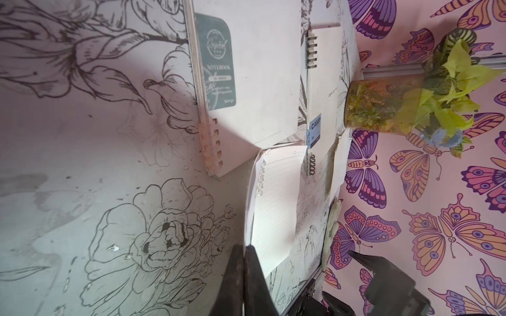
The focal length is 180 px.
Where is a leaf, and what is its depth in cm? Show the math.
Pixel: (111, 87)
Endpoints: (113, 101), (122, 73)
Size in the image = √((122 − 113)² + (101 − 73)²) = 29 px
True size ≈ 1.7 cm
Depth = focal length × true size ÷ size in the image = 180 × 1.7 ÷ 29 = 10.6 cm
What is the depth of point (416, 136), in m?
0.62
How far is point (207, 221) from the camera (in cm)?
18.3
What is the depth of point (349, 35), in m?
0.46
